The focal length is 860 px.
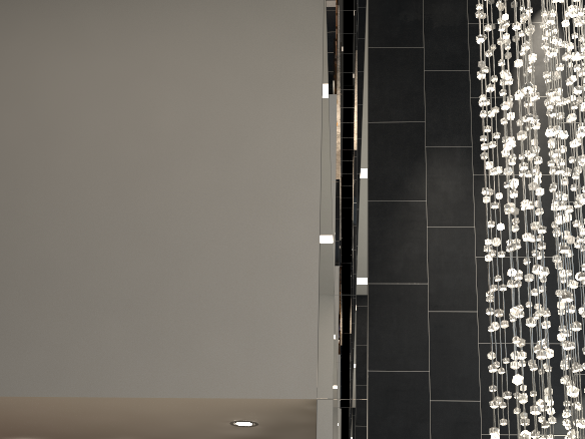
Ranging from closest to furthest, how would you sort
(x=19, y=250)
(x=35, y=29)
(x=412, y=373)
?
(x=412, y=373) < (x=19, y=250) < (x=35, y=29)

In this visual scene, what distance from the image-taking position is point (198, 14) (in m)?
6.27

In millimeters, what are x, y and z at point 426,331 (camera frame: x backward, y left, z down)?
(-5158, -804, 663)

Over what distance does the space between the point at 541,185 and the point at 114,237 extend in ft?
8.85

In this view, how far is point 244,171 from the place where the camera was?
5.71 m

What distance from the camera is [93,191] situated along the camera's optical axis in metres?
5.71

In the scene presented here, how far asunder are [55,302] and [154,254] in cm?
68

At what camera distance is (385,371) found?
5061mm

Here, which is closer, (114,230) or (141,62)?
(114,230)

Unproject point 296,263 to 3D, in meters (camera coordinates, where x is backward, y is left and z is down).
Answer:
(-5.41, -0.02, 0.27)

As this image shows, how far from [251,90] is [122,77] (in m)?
0.87

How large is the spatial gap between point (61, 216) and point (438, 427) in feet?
8.91

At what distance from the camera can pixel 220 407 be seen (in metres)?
5.24

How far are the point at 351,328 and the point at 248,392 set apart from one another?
729 mm

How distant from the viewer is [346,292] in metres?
5.30

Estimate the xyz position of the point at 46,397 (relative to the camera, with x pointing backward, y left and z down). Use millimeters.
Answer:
(-5116, 1482, 1057)

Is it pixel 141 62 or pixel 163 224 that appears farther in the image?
pixel 141 62

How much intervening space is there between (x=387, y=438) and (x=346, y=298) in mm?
908

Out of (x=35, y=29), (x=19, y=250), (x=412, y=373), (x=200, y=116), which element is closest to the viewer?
(x=412, y=373)

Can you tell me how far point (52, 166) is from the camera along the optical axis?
581 cm

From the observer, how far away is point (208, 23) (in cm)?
624

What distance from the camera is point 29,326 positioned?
17.5 feet
